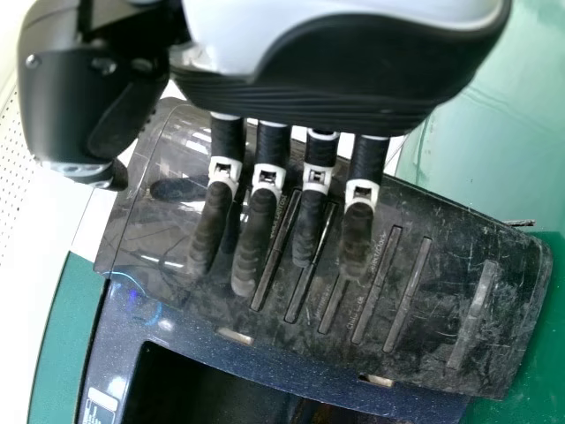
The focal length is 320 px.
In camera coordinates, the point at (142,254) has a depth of 14.1 centimeters.
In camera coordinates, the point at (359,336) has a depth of 13.5 centimeters.
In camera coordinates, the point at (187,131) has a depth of 14.8 centimeters.
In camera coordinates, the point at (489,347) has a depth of 13.2 centimeters.
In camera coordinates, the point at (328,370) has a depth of 15.7 centimeters.
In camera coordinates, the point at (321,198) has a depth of 13.0 centimeters.
